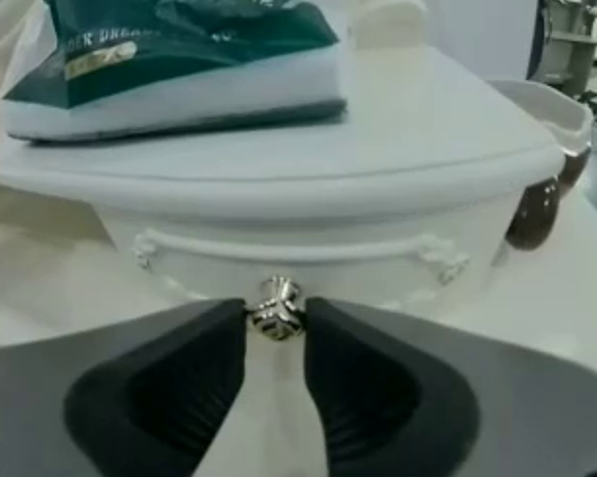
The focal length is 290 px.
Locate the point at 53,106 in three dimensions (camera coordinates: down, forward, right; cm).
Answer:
(-4.5, 8.2, -9.4)

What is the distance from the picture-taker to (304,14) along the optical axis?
76 mm

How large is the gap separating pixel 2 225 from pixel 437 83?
36.3 centimetres

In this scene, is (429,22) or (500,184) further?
(429,22)

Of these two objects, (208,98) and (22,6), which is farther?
(22,6)

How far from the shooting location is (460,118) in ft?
0.314

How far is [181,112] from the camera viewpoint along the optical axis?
0.085 metres

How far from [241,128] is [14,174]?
11.1cm

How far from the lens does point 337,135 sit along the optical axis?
0.091 meters

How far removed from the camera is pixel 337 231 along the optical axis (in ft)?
0.349

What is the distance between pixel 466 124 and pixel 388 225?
0.152 ft

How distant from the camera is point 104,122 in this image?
8.6cm

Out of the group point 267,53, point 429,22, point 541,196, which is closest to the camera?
point 267,53

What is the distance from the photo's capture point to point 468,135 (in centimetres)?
8.7

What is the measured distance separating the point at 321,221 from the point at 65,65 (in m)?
0.103

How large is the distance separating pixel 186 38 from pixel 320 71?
0.045 m

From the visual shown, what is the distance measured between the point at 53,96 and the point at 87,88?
0.90 inches

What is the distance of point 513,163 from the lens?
7.9 centimetres

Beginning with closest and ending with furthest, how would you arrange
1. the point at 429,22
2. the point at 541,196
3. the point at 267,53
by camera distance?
the point at 267,53 < the point at 541,196 < the point at 429,22

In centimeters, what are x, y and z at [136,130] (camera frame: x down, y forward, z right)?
(-3.6, 9.0, -5.8)

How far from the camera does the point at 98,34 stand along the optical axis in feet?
0.223

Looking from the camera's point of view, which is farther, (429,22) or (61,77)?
(429,22)

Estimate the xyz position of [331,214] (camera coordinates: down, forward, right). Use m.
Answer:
(-0.007, 0.083, 0.009)
